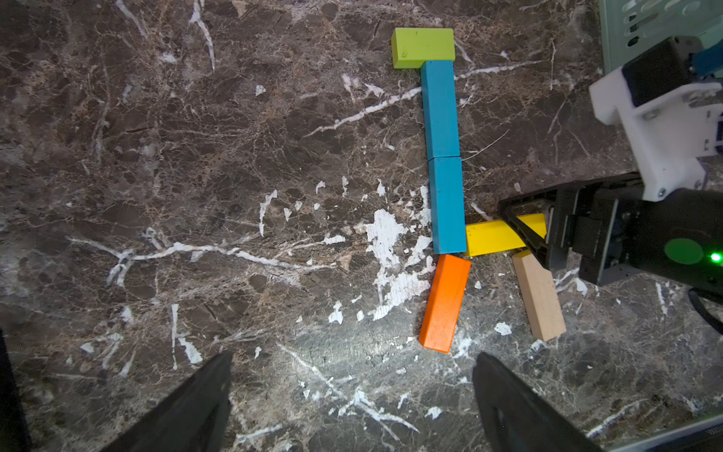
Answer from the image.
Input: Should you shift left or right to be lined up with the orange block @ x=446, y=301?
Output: right
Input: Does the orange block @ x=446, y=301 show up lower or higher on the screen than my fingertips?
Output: higher
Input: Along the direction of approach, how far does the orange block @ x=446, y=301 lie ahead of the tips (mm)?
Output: 133 mm
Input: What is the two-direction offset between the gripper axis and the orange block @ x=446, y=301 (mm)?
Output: 93 mm to the right; 90 mm down
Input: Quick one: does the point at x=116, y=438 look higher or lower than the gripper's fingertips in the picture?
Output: lower
